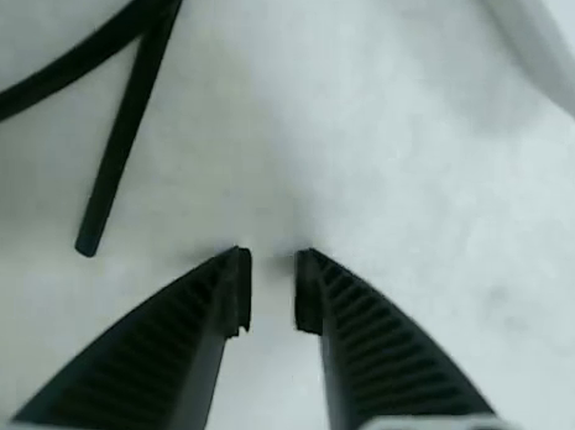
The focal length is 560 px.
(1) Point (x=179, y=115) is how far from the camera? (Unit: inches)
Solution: 4.6
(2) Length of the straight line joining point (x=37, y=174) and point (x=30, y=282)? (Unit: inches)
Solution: 1.1
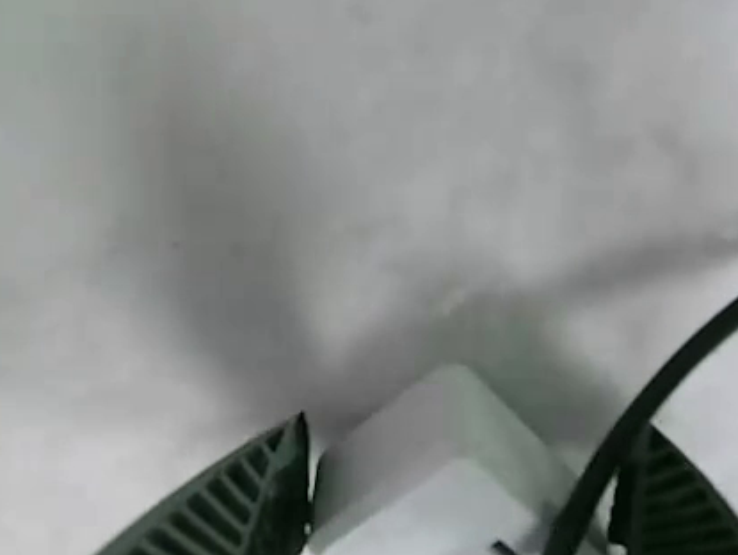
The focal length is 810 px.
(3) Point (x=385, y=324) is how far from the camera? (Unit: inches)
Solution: 4.4
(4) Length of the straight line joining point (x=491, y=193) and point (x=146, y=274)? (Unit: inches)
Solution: 1.8
